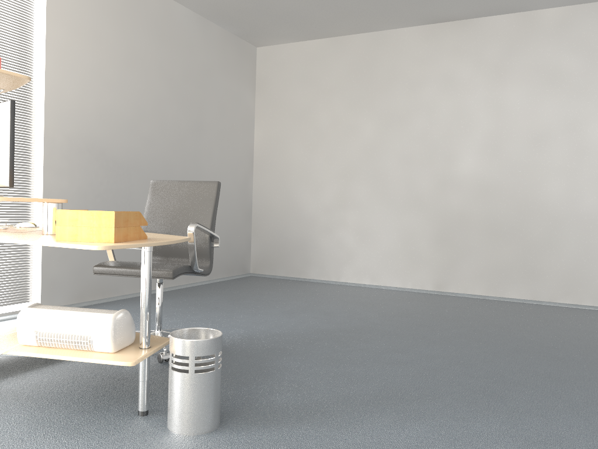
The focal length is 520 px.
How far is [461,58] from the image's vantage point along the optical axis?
5.62 m

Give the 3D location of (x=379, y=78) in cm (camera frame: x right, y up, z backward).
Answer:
(94, 170, -603)

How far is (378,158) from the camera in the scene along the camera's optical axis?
6.05 m

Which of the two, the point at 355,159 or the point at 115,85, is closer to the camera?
the point at 115,85

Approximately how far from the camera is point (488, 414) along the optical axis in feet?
7.50

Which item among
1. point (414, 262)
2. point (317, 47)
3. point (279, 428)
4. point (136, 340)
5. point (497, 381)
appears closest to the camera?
point (279, 428)

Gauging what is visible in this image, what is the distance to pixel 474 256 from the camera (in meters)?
5.58

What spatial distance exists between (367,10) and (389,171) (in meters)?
1.76

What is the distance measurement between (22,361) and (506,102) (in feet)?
16.2

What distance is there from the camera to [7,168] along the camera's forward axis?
7.31 feet

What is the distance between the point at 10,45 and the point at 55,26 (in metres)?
0.42

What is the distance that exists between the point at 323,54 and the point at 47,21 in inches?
129

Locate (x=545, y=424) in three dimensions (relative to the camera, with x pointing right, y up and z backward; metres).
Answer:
(1.04, -0.85, -2.20)

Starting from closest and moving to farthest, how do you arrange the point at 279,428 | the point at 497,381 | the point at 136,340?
1. the point at 279,428
2. the point at 136,340
3. the point at 497,381

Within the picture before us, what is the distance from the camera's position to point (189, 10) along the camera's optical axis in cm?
555

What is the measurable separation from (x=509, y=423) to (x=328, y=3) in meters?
4.40

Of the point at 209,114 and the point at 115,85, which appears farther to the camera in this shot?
the point at 209,114

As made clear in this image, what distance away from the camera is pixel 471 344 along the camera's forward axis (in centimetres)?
353

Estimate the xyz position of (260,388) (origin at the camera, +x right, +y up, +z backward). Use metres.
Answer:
(-0.19, -0.80, -2.53)

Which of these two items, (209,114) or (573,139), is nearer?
(573,139)

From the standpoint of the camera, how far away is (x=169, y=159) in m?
5.36

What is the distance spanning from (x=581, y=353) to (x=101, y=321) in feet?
9.73

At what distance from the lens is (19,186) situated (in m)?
3.97
